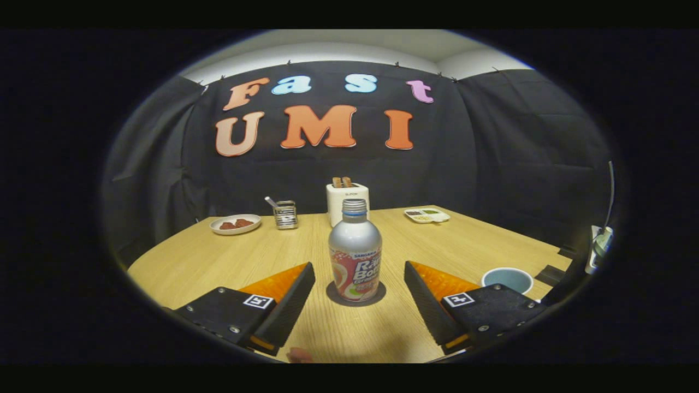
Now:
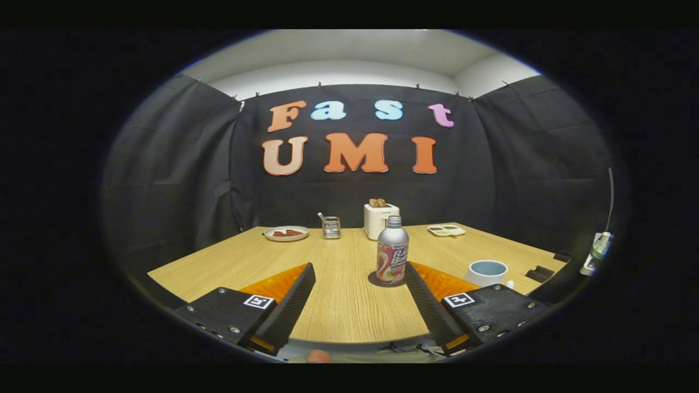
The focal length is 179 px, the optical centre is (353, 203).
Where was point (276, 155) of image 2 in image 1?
[229, 134]
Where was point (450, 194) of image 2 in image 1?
[428, 174]
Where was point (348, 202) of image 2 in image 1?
[309, 183]
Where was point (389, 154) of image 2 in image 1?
[357, 127]
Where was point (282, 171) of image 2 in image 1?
[234, 151]
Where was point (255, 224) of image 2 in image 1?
[211, 214]
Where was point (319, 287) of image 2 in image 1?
hidden
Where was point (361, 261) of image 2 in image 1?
[320, 257]
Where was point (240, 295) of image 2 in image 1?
on the gripper
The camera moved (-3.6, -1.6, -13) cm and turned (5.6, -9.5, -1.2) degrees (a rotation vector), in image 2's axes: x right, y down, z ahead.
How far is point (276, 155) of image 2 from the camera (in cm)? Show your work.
Same point in image 1: (229, 134)
Lens distortion: too large to triangulate
Estimated depth: about 87.5 cm
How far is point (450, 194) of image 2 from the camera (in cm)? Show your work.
Same point in image 1: (428, 174)
Lens distortion: too large to triangulate
Estimated depth: about 84.5 cm
